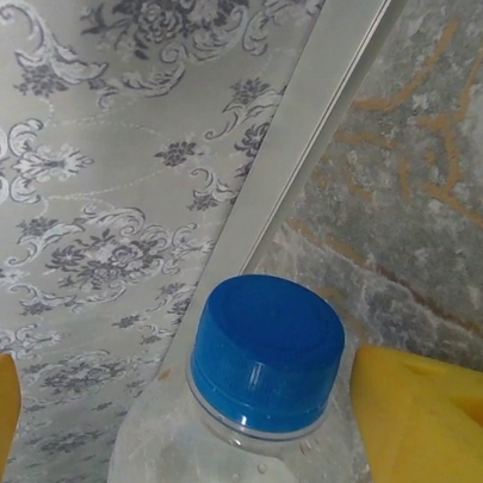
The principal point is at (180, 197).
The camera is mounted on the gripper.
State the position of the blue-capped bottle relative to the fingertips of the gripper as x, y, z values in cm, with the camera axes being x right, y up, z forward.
(1.1, -0.6, -0.5)
